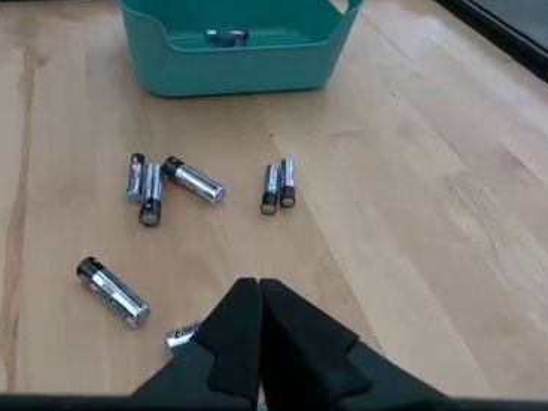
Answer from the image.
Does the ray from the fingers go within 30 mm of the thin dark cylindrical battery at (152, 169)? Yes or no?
no

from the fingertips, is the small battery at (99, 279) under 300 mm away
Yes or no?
yes

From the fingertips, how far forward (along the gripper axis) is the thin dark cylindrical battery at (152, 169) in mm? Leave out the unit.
228

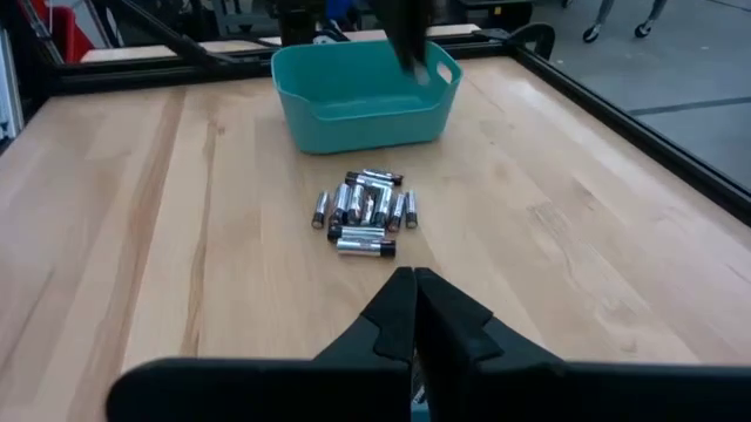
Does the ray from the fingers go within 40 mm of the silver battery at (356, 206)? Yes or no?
no

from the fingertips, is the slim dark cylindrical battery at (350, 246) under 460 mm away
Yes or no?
yes

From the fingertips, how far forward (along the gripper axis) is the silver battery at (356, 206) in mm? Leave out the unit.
233

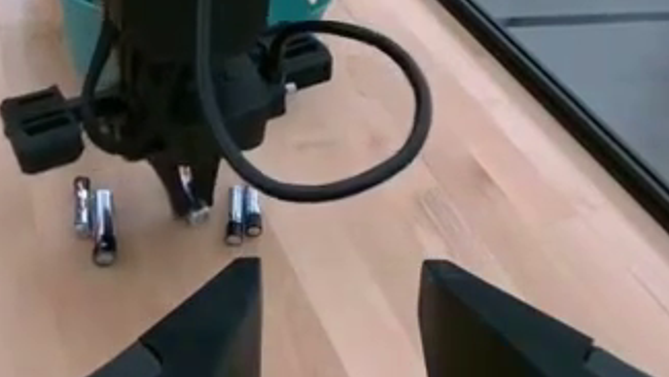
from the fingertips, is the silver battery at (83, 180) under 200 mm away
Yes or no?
no

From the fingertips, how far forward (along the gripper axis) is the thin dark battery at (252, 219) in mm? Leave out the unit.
286

